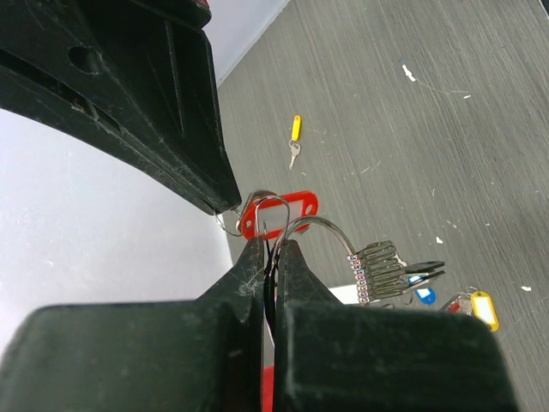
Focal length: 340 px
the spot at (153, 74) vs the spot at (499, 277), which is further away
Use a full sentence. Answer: Comparing the spot at (153, 74) with the spot at (499, 277), the object at greater depth is the spot at (499, 277).
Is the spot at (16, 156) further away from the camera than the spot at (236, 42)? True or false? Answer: false
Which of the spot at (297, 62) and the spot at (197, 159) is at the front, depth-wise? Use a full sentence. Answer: Checking the spot at (297, 62) against the spot at (197, 159), the one with less depth is the spot at (197, 159).
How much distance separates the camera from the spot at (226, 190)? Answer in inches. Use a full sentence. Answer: The depth of the spot at (226, 190) is 5.7 in.
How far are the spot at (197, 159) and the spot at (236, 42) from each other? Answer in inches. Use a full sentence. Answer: The direct distance between the spot at (197, 159) and the spot at (236, 42) works out to 29.0 in.
